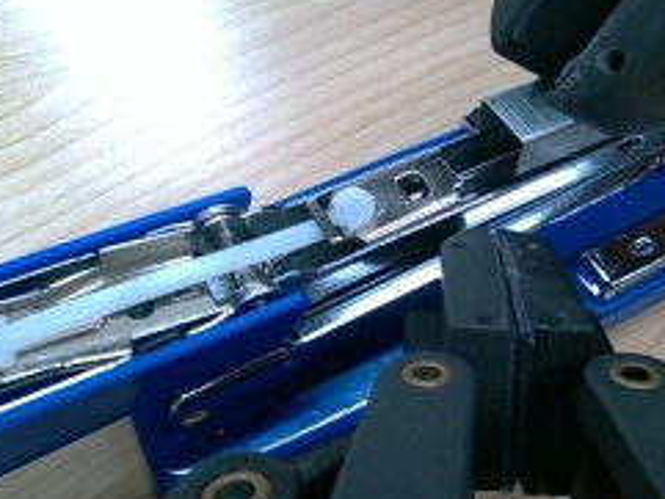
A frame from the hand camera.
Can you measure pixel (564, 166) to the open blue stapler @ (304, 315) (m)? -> ~0.057m
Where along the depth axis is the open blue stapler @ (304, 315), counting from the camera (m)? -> About 0.097m.
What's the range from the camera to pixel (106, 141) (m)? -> I'd estimate 0.156m.
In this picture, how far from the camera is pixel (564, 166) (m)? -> 0.110m from the camera.
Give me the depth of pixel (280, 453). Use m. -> Looks like 0.092m.
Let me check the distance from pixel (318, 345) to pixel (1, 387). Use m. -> Roughly 0.043m.
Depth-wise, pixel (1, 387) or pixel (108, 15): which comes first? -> Pixel (1, 387) is the nearer one.
